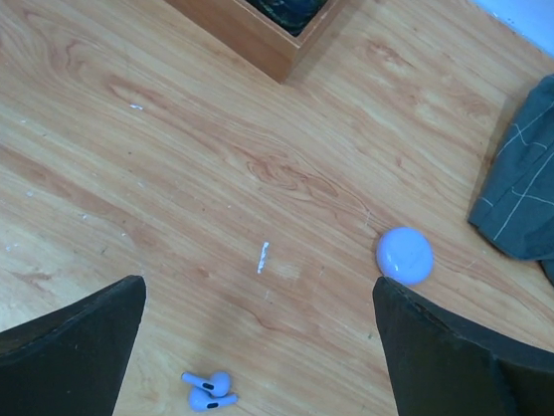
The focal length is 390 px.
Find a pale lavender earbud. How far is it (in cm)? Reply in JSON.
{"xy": [201, 402], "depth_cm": 25.3}
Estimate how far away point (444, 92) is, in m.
0.409
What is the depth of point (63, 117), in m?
0.289
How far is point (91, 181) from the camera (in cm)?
28.2
